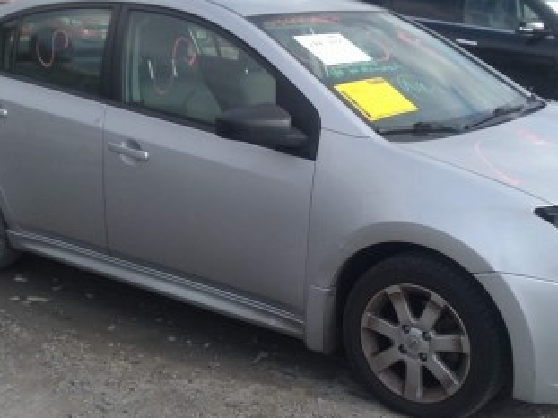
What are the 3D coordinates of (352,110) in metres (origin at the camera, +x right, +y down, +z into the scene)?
(0.30, -0.40, 3.52)

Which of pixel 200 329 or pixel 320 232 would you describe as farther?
pixel 200 329

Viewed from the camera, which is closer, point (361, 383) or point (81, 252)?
point (361, 383)

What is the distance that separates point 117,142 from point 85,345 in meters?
0.98

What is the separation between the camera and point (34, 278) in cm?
505

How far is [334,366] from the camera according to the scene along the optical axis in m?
3.91

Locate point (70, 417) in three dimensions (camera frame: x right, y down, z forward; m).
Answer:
(-0.83, 0.83, 3.46)

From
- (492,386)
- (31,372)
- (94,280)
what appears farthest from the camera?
(94,280)

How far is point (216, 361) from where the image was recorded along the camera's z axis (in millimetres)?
3975

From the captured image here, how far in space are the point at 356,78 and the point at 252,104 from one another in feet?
1.55

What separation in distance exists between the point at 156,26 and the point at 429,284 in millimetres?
1846

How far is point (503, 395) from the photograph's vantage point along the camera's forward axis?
11.7ft

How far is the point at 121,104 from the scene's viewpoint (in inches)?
162

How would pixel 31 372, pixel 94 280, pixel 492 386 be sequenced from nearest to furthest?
pixel 492 386
pixel 31 372
pixel 94 280

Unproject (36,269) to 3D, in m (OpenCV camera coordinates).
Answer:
(-1.44, 0.37, 5.20)

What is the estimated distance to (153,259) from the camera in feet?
13.4

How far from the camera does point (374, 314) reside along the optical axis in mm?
3419

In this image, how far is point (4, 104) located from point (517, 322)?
2.91 m

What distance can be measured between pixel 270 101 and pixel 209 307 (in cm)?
98

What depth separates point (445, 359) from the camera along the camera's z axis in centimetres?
327

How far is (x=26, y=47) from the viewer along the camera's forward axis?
463cm

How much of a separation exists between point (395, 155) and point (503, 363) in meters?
0.90

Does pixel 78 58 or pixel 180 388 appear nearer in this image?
pixel 180 388
